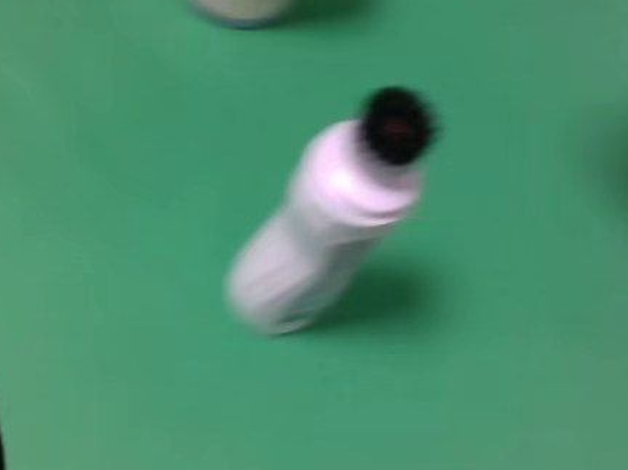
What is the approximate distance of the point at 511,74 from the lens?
1.614 feet

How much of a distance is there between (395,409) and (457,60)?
205 millimetres

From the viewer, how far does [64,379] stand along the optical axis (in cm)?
34.6

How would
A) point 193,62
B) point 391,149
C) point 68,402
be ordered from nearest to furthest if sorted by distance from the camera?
point 391,149 → point 68,402 → point 193,62

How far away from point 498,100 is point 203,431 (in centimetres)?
24.5

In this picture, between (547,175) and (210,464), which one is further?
(547,175)

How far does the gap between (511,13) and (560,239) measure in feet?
0.480

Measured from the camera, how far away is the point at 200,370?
36.4 cm

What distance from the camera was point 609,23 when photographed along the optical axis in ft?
1.756

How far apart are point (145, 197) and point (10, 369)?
93 millimetres

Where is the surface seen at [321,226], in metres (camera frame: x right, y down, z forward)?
(0.003, -0.003, 0.302)

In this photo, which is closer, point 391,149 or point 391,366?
point 391,149

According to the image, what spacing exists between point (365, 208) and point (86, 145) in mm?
162

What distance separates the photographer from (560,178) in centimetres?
46.9

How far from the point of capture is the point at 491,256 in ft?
1.423

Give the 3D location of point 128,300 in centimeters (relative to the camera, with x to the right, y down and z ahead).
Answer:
(-7.7, 2.7, 36.7)

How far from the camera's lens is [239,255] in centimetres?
38.9

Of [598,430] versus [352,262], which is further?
[598,430]

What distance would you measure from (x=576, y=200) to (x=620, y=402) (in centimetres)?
10.7

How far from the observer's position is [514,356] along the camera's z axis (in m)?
0.414

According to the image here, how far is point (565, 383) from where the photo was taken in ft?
1.365

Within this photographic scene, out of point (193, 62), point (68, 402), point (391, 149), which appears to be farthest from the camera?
point (193, 62)

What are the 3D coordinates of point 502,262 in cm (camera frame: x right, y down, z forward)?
(9.3, 1.3, 43.4)
